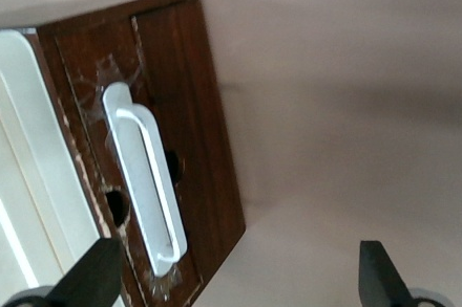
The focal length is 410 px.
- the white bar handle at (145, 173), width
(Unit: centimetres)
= 4.2
